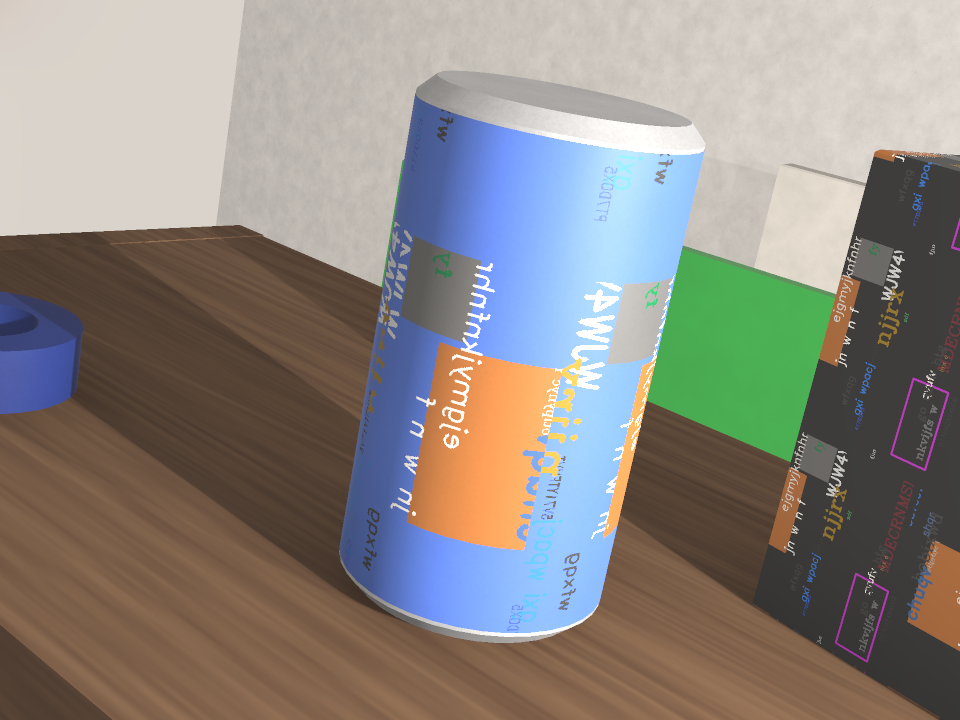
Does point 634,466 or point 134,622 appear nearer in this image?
point 134,622

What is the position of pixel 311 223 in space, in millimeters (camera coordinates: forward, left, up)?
(5222, 648, 525)

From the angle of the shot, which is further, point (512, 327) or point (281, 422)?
point (281, 422)

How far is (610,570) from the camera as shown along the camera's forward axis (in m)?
0.362

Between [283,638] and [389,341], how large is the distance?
70 millimetres

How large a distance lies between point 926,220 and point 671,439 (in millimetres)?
174

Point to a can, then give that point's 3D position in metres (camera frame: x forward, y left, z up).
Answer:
(514,351), at (0.288, -0.007, 0.002)

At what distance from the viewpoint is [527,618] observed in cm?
30.9

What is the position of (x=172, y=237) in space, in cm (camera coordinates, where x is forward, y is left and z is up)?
(60.7, 13.7, 5.5)

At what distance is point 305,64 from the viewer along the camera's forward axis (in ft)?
16.959

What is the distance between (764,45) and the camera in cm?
370.7

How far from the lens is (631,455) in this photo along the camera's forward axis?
0.317 meters

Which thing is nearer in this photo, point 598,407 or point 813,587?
point 598,407

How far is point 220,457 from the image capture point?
386mm

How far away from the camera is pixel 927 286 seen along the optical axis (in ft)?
1.026

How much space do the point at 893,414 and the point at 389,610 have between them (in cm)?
12.7

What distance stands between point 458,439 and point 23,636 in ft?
0.325

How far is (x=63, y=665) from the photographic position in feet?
0.896
